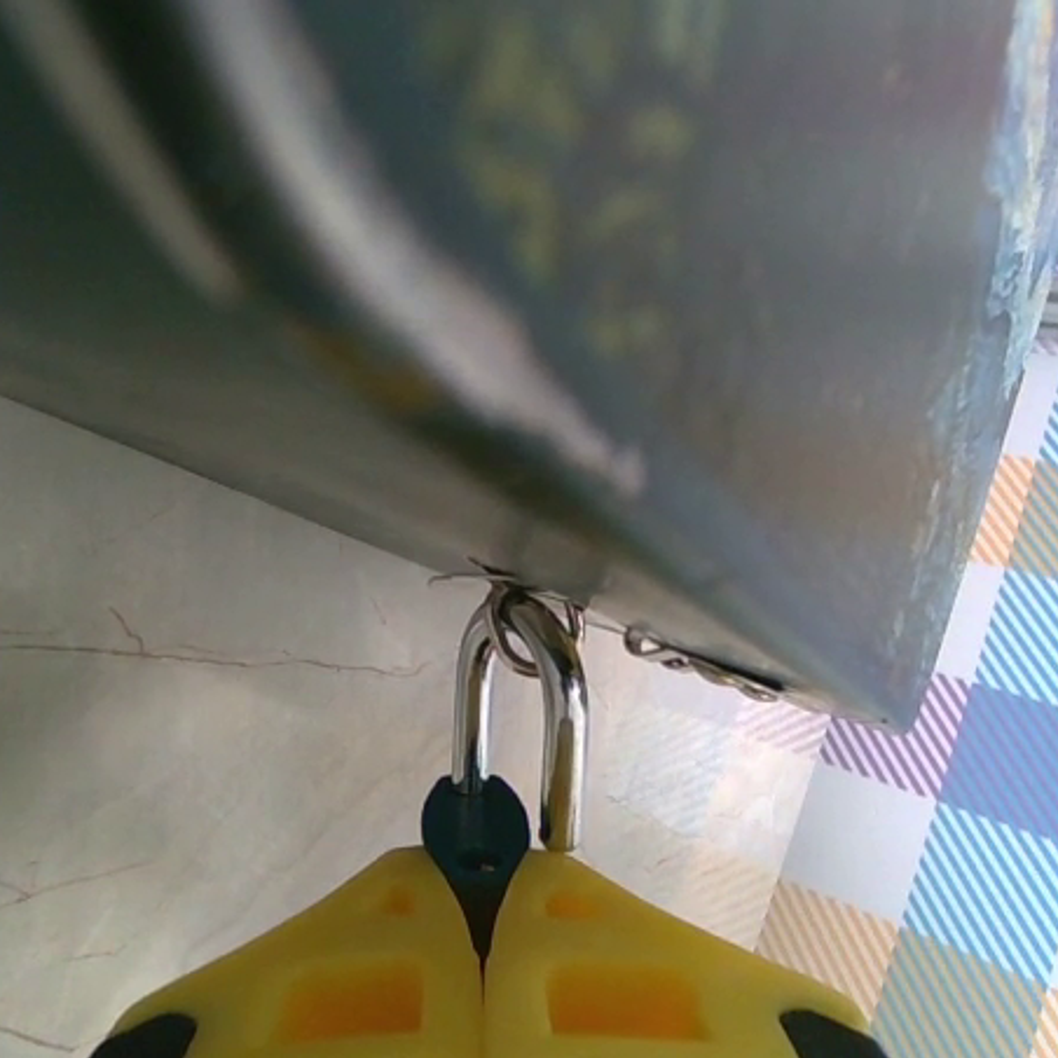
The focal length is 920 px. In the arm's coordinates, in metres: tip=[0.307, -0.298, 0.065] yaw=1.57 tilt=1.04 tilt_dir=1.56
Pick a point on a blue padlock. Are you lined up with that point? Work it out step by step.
Blue padlock: pixel (476, 825)
Going straight down, the gripper lands at: (168, 768)
Gap right in the picture ~ 0.004 m
Gap up in the picture ~ 0.006 m (as if seen from straight overhead; perspective puts the point's pixel below the landing spot)
Picture right, in the arm's axes = (cos(yaw), sin(yaw)) = (cos(1.57), sin(1.57)) = (0.001, 1.000)
Picture up, in the arm's axes = (-sin(yaw), cos(yaw)) = (-1.000, 0.001)
Move = gap right * picture right + gap up * picture up = 0.004 * (0.001, 1.000) + 0.006 * (-1.000, 0.001) = (-0.006, 0.004) m
New position = tip + move = (0.307, -0.298) + (-0.006, 0.004) = (0.301, -0.294) m
Distance to move = sqrt((-0.006)**2 + 0.004**2) = 0.007 m
Lined up (within 0.02 m)? 0.007 < 0.02, so yes
